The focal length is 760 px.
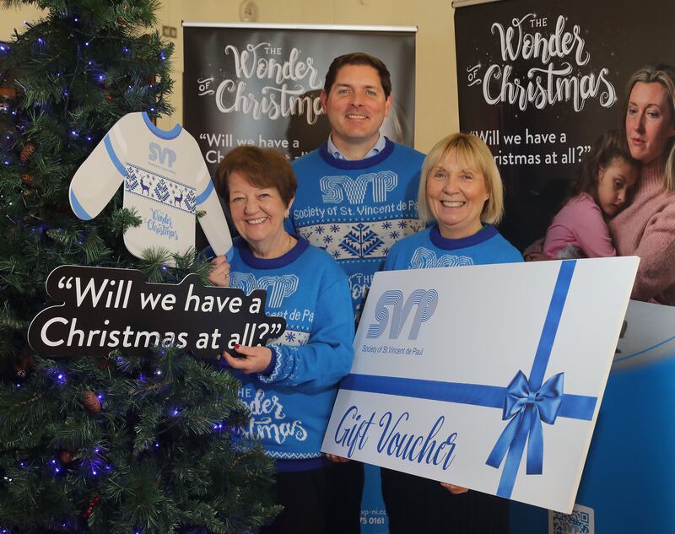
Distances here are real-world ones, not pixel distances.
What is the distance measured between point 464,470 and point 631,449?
2.50 ft

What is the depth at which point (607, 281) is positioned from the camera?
6.22 ft

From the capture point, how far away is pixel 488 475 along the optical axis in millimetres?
1935

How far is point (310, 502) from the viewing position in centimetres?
236

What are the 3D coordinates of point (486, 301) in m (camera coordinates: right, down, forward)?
(0.43, 0.10, 2.18)

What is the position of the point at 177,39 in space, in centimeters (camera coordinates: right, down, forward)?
(-109, -155, 515)

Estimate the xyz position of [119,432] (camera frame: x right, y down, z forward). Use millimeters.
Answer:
(-503, 381, 1744)

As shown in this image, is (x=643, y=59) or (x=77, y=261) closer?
(x=77, y=261)

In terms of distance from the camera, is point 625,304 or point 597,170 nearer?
point 625,304

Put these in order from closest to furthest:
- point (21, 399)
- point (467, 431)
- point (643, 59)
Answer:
1. point (21, 399)
2. point (467, 431)
3. point (643, 59)

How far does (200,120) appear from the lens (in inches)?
151

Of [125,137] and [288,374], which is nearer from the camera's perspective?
[125,137]

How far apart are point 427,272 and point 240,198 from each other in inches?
25.1

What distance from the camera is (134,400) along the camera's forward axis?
174cm

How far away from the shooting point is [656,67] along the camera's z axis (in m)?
3.28

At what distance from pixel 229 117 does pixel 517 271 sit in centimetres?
215

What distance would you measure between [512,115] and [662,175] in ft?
2.42

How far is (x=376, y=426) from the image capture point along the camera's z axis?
229 cm

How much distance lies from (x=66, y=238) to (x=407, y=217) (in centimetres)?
163

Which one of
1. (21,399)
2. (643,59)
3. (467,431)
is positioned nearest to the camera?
(21,399)

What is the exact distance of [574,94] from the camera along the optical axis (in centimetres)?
348

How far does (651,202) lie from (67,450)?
263 centimetres

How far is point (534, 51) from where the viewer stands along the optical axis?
3.54 m
